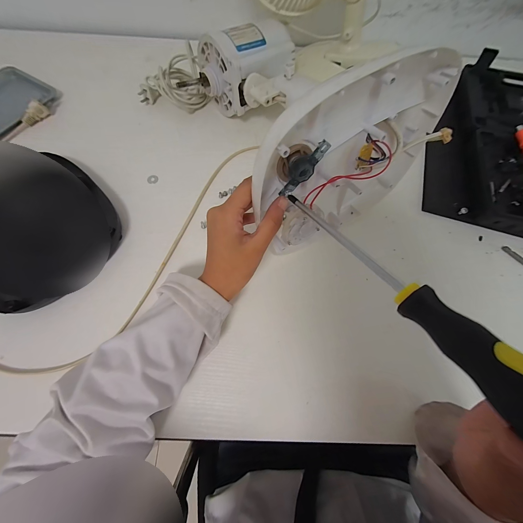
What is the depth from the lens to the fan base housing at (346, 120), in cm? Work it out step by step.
Edge pixels: (252, 201), (461, 71)
Real size across the line of sight ≈ 26.4 cm
Apparent size = √((461 - 252)² + (201 - 71)²) = 246 px
Focal length ≈ 230 px
Distance = focal length × real size / apparent size = 230 × 26.4 / 246 = 24.7 cm
